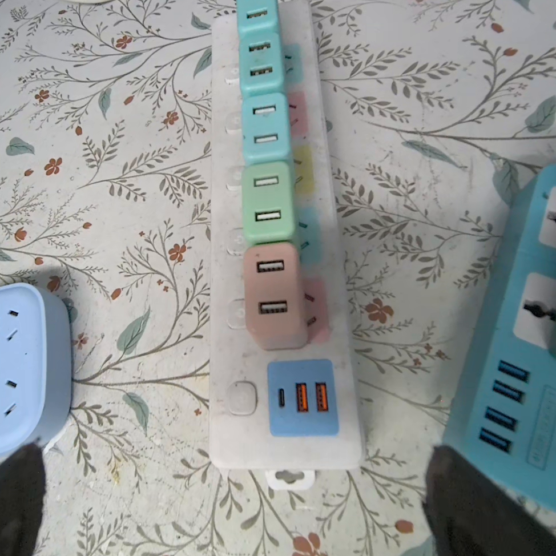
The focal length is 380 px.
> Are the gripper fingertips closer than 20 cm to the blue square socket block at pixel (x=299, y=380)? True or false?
True.
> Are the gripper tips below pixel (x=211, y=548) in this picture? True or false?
False.
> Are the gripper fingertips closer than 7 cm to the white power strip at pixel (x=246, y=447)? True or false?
False.
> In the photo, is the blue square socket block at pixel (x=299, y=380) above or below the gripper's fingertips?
Above.
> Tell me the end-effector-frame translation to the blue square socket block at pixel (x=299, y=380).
Right: 3.5 cm, down: 6.1 cm, forward: 8.8 cm.
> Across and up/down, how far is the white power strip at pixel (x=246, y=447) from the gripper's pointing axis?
Right: 0.7 cm, down: 8.5 cm.
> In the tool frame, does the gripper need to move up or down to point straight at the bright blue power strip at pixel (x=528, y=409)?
Down.
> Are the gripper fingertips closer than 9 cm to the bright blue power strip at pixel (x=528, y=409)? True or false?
False.
